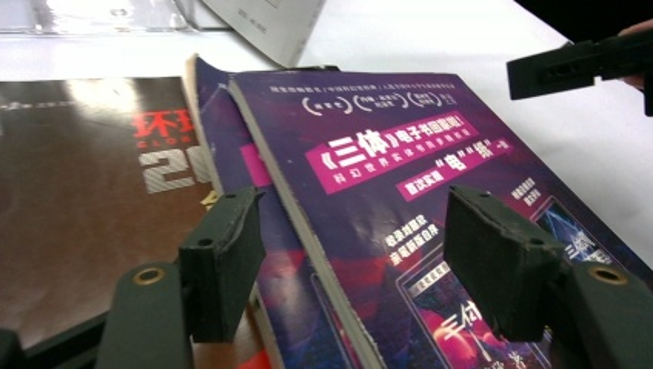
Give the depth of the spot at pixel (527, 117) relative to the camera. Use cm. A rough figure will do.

29

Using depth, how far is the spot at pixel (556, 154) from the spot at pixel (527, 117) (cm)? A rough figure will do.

4

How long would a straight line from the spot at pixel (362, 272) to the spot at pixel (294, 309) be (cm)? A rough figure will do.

3

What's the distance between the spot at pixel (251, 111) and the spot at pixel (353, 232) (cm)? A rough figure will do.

7

